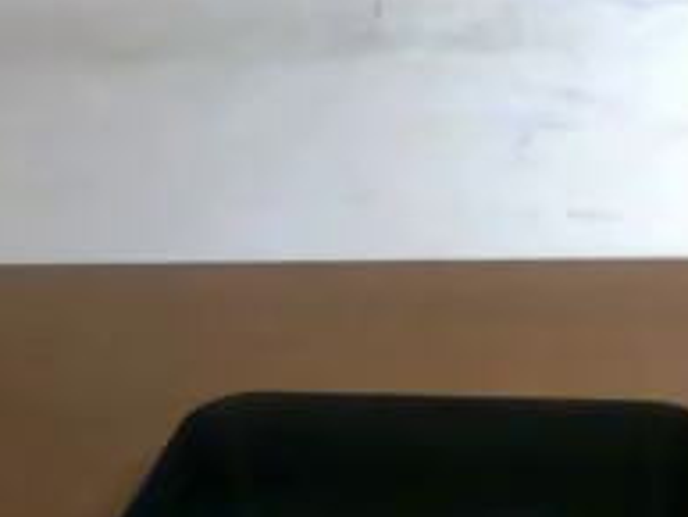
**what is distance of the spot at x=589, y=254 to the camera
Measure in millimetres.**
Roughly 614 millimetres.

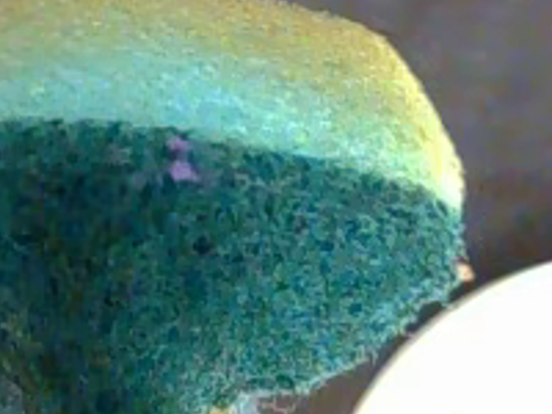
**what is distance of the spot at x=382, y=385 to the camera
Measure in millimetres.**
Roughly 286 millimetres.

